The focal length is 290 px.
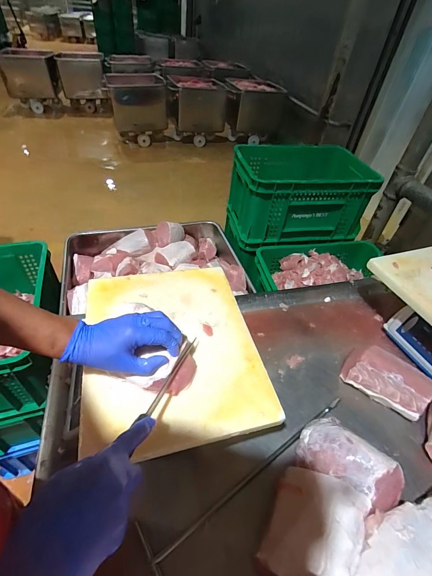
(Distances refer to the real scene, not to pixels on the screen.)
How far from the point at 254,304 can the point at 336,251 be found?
57.6 centimetres

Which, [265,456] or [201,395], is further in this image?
[265,456]

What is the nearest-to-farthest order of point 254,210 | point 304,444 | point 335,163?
point 304,444, point 254,210, point 335,163

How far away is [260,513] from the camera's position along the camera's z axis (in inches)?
19.02

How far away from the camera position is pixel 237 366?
1.681ft

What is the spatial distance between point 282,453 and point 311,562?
6.70 inches

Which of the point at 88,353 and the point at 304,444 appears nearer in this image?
the point at 88,353

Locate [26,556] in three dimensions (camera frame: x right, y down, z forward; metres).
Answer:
(-0.153, 0.217, 0.235)

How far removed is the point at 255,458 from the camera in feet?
1.723

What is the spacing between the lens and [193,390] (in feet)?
1.572

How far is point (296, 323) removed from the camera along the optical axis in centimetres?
77.0

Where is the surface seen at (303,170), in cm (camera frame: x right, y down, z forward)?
(36.6, -49.4, 122.2)

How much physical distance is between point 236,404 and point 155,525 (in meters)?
0.222

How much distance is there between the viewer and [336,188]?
1019mm

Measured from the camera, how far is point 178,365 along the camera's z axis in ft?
1.509

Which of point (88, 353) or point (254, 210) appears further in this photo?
point (254, 210)

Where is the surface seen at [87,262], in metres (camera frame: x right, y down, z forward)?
(-0.489, -0.098, 1.106)

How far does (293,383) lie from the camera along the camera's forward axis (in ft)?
2.094

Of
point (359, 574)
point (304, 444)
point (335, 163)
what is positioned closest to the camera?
point (359, 574)

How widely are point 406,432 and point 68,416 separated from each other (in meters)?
0.640

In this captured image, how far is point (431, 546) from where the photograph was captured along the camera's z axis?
0.414 m

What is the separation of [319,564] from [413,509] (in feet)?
0.640

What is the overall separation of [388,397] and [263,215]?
0.702 m
